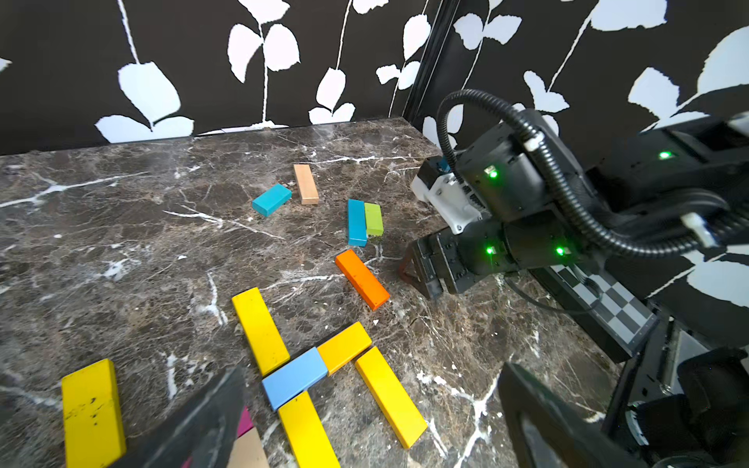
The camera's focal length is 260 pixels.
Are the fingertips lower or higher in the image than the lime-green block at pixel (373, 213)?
lower

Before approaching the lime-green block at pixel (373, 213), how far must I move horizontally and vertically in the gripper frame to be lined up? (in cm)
right by 0.9 cm, then down by 10.4 cm

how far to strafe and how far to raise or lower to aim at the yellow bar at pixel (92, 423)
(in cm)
left by 22.0 cm, then down by 13.8 cm

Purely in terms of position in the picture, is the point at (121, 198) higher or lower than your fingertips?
higher

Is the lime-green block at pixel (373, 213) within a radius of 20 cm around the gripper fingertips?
no

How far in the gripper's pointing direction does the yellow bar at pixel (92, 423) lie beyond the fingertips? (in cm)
5.8 cm

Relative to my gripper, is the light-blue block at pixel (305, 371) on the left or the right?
left

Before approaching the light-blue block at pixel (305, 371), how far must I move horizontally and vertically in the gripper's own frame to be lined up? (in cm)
left by 6.5 cm, then down by 16.2 cm

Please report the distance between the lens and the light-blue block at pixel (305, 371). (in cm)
27.4 cm

